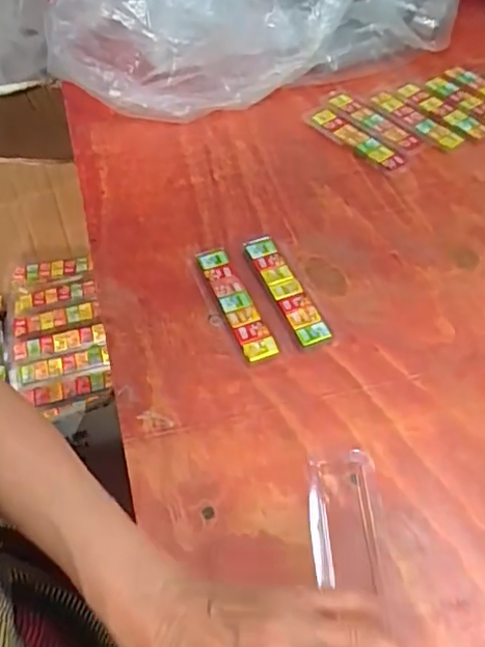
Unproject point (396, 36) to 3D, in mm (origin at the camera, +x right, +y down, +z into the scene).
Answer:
(187, -349, 715)

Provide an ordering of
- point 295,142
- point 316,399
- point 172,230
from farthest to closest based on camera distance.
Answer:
1. point 295,142
2. point 172,230
3. point 316,399

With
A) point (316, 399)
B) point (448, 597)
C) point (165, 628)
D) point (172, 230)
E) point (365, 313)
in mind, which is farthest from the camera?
point (172, 230)

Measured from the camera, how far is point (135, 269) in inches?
20.95

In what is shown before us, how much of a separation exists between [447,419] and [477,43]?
0.564m

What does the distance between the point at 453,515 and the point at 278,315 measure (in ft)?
0.634

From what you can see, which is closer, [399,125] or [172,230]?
[172,230]

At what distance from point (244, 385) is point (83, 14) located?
464 millimetres

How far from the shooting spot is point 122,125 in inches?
25.79

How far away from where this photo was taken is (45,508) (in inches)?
12.78

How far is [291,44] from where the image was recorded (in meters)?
0.681

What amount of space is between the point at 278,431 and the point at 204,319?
117 millimetres

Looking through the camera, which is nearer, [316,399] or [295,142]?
[316,399]

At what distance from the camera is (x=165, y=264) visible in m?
0.528

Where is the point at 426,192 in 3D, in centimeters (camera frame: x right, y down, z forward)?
(18.1, -12.9, 58.3)

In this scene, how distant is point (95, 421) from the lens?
521 millimetres

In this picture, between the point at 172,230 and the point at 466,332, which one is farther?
the point at 172,230

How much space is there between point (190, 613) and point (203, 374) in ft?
0.630

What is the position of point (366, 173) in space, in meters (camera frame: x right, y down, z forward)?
(0.127, -0.153, 0.606)

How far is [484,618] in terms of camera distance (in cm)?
35.9

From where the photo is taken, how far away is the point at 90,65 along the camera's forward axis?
25.34 inches

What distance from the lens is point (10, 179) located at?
2.453 ft

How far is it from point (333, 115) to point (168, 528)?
47.7 cm
